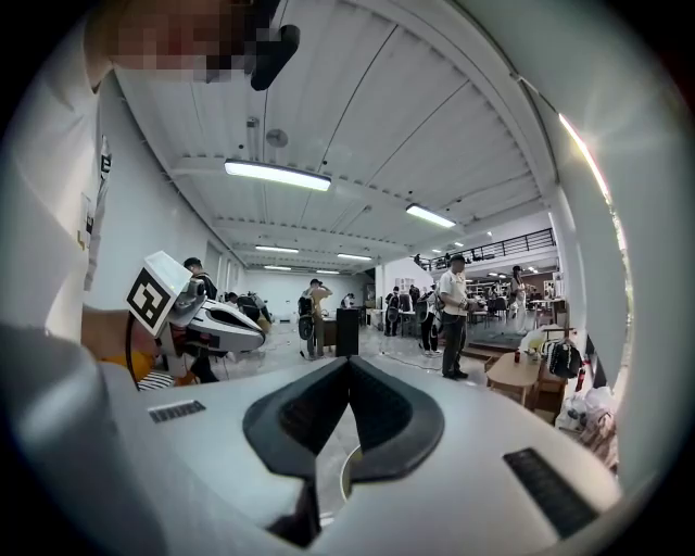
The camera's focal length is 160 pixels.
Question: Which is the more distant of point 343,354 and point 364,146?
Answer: Point 343,354

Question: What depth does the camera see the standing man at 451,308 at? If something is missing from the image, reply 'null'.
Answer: 1.95 meters

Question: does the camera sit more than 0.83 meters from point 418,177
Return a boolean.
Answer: True

